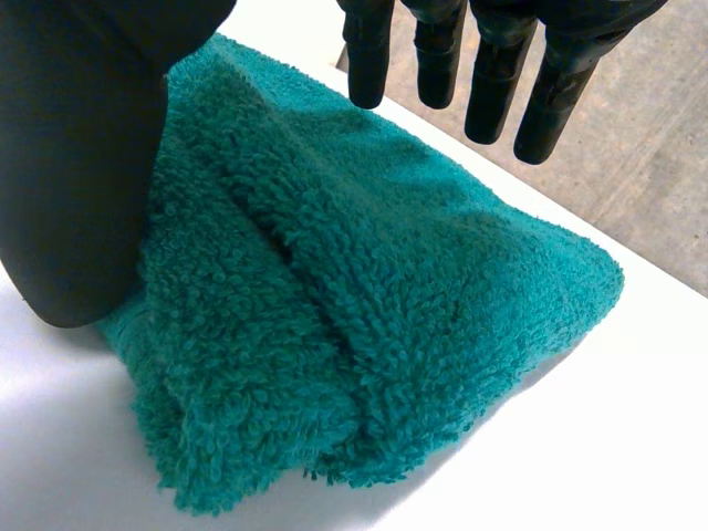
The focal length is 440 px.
<question>How much distance separates the camera from the spot at (700, 168)?</question>
<answer>Around 53.5 centimetres.</answer>
<question>The spot at (299, 29) is how far from the camera?</question>
<answer>The spot at (299, 29) sits about 76.9 centimetres away.</answer>
<question>Q: distance between the spot at (507, 190) and the spot at (678, 221)?</question>
<answer>Around 23.1 centimetres.</answer>
<question>Report the depth value at the spot at (678, 221).</question>
<answer>Looks like 55.3 centimetres.</answer>
<question>Report the depth value at the spot at (663, 271).</question>
<answer>Somewhere near 56.8 centimetres.</answer>
<question>How far does the camera sit from the spot at (697, 297)?</question>
<answer>Depth: 50.0 centimetres.</answer>
